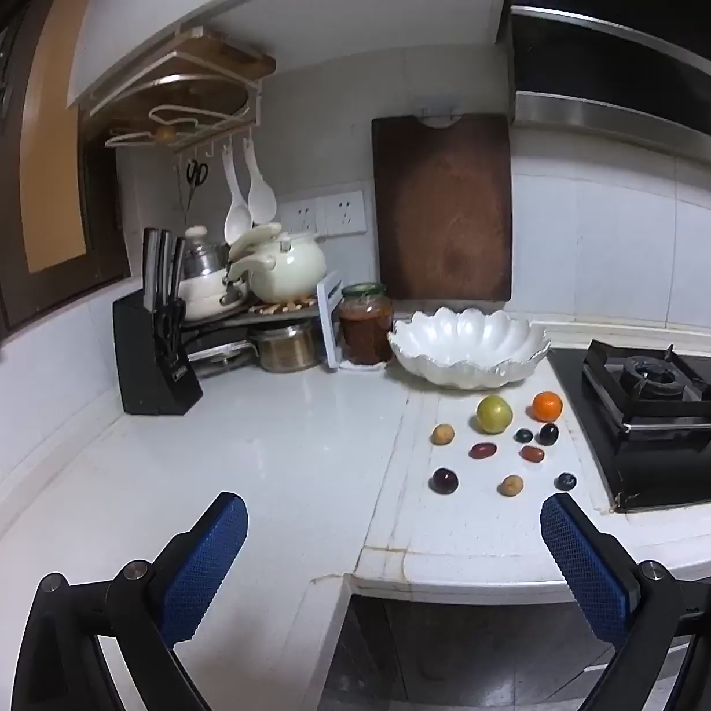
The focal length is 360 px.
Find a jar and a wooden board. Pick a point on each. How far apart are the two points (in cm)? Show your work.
Jar: at (367, 312), depth ≈ 61.9 cm
Wooden board: at (441, 181), depth ≈ 59.0 cm
Offset in the image plane ≈ 29.6 cm
Depth offset = 61.9 - 59.0 = 2.9 cm
Total distance = √(offset in the image plane² + depth offset²) = √(29.6² + 2.9²) = 29.7 cm
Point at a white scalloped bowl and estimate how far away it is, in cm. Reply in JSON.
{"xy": [470, 348], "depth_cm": 68.5}
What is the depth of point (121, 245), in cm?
59.1
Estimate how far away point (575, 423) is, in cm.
45.6
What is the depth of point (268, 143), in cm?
61.0
